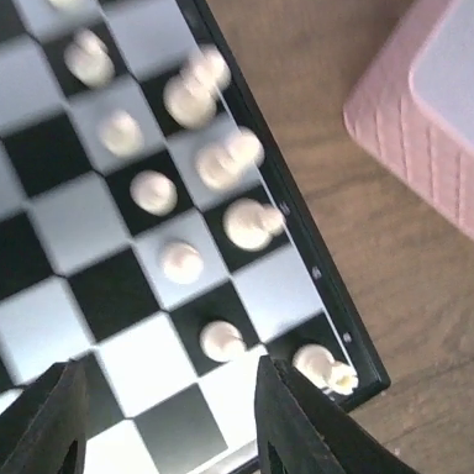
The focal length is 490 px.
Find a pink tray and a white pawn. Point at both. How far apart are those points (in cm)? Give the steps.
Pink tray: at (401, 131), depth ≈ 21.5 cm
White pawn: at (316, 363), depth ≈ 19.9 cm
Gap across the image ≈ 10.8 cm
Depth gap = 21.5 − 19.9 = 1.6 cm
Total distance = √(gap across the image² + depth gap²) = √(10.8² + 1.6²) = 10.9 cm
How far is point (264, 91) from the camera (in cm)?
23.7
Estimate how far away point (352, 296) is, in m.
0.234
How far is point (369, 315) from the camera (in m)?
0.234
